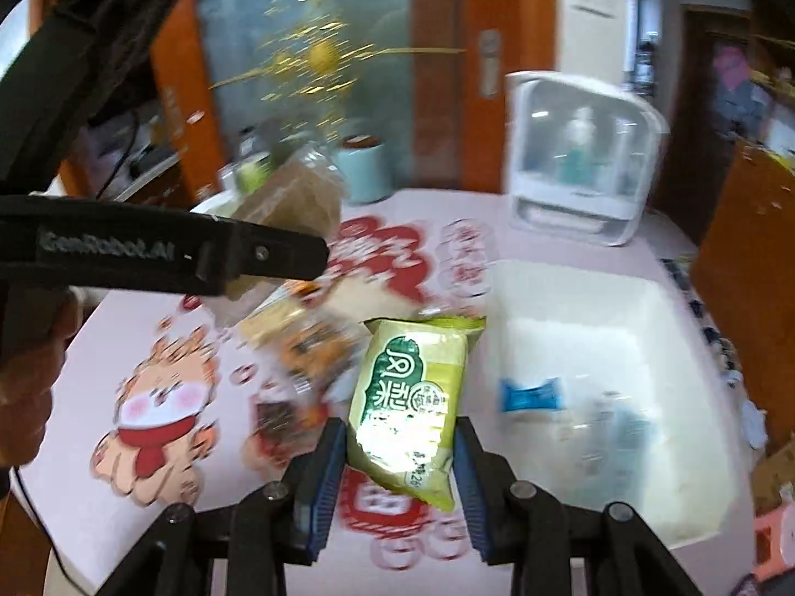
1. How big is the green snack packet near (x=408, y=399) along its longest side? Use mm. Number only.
63
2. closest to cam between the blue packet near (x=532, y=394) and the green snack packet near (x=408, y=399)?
green snack packet
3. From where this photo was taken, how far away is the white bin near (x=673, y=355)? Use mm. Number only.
300
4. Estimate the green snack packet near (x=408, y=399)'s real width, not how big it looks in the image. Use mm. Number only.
38
